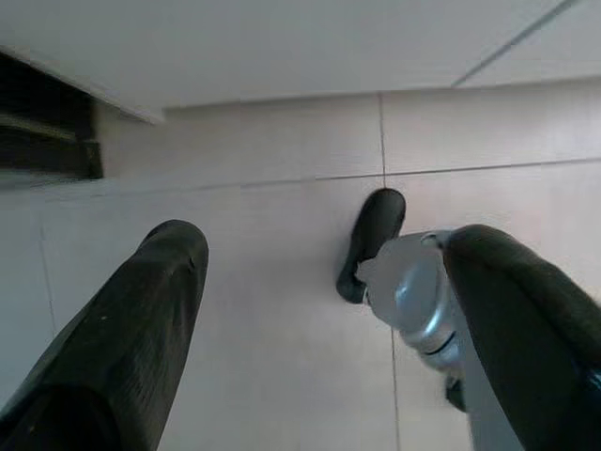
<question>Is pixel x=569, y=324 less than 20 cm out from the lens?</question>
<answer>Yes.</answer>
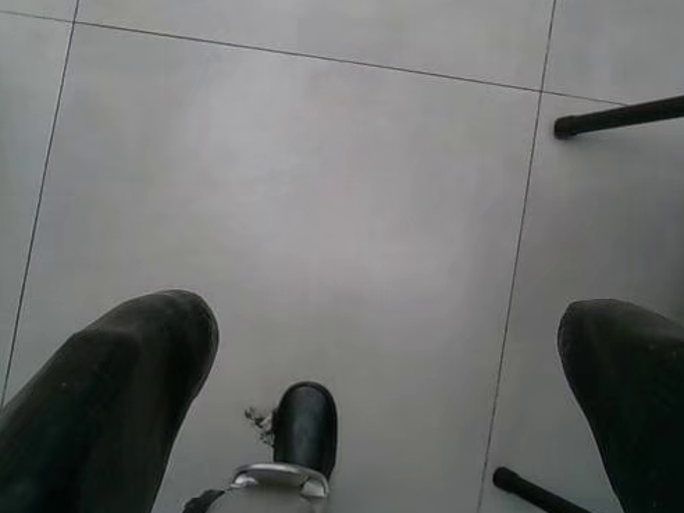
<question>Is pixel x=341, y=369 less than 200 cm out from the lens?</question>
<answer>Yes.</answer>
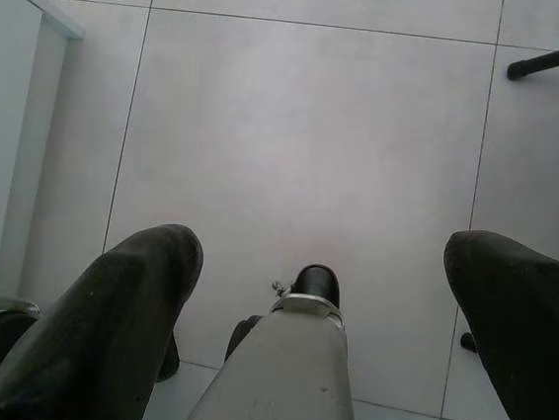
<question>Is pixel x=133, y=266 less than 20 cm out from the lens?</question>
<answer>Yes.</answer>
